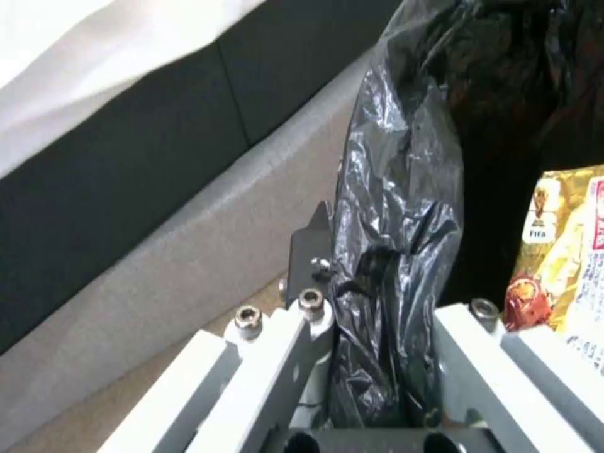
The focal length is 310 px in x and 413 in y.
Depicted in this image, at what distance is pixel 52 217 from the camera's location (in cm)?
28.8

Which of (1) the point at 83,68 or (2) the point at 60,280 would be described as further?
(2) the point at 60,280

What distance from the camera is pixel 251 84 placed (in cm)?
34.9

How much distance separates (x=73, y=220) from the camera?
0.980 feet

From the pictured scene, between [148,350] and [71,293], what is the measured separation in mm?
117

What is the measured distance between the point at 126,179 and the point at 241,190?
4.70 inches

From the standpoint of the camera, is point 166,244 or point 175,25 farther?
point 166,244

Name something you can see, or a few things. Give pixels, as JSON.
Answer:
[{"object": "black bag liner", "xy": [391, 251]}]

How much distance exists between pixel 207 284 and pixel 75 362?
0.17 m

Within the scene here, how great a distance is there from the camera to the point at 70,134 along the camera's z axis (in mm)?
270

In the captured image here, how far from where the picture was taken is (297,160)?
0.38 metres

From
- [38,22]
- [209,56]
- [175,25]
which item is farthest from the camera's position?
[209,56]

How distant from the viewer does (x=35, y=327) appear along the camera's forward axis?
0.32m

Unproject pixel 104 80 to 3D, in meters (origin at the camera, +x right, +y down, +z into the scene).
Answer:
(-0.163, -0.093, 0.252)

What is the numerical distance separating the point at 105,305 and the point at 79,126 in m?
0.16

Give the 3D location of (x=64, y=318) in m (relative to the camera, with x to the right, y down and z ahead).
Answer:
(-0.263, 0.075, 0.336)

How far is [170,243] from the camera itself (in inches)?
13.79

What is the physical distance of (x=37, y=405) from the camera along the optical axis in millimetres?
374
